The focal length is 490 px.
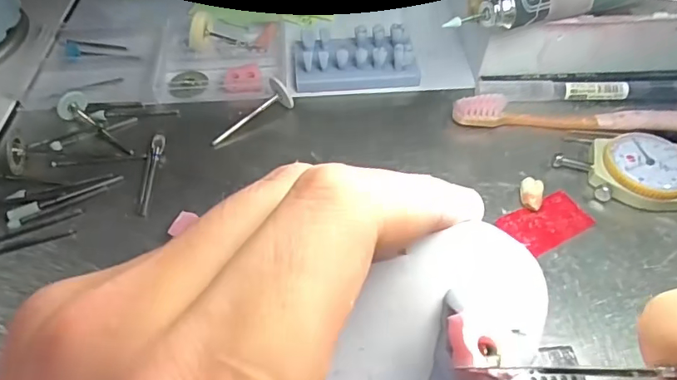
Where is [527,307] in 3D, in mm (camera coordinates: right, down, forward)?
(45, 28, 117)

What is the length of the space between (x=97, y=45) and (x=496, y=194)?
9.60 inches

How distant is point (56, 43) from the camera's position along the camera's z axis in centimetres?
29.9

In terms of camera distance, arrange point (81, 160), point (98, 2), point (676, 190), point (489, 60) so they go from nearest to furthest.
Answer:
point (676, 190) < point (81, 160) < point (489, 60) < point (98, 2)

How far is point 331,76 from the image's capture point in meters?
0.274

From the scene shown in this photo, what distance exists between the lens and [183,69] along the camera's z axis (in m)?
0.284

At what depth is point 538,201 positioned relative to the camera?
21.6 cm

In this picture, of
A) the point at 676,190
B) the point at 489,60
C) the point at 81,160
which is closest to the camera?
the point at 676,190

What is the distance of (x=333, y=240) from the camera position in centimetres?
8.1

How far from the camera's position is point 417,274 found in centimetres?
11.1

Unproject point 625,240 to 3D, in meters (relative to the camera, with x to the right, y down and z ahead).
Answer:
(0.124, 0.022, 0.212)

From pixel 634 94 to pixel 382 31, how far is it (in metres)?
0.141

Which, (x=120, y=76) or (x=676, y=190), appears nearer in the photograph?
(x=676, y=190)

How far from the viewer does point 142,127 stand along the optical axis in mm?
255

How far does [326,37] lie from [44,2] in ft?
0.655

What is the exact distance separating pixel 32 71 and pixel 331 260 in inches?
10.91

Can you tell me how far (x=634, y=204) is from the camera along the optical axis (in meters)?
0.220

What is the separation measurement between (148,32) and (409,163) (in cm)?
18.8

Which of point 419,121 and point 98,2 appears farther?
point 98,2

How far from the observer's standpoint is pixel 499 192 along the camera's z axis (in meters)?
0.227

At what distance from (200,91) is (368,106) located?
0.308 ft

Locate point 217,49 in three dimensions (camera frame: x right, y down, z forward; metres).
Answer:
(-0.073, -0.085, 0.296)

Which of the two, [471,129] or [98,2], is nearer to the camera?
[471,129]
